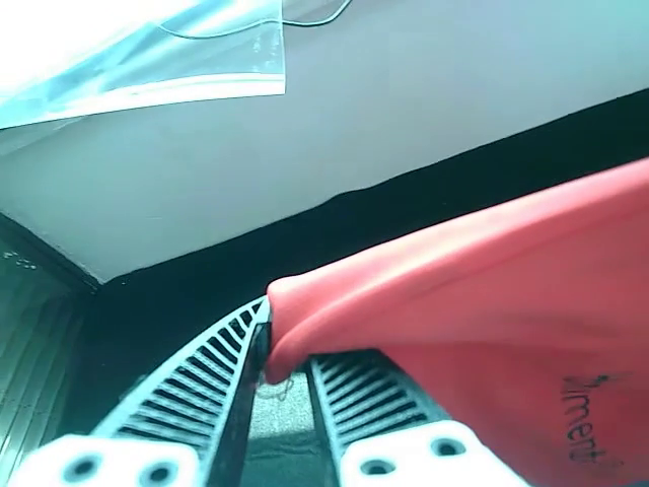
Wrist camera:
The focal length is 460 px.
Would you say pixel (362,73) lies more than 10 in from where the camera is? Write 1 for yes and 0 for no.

1

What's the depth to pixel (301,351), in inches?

About 4.3 in.

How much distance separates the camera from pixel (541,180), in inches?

About 22.2 in.

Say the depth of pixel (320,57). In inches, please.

About 21.2 in.

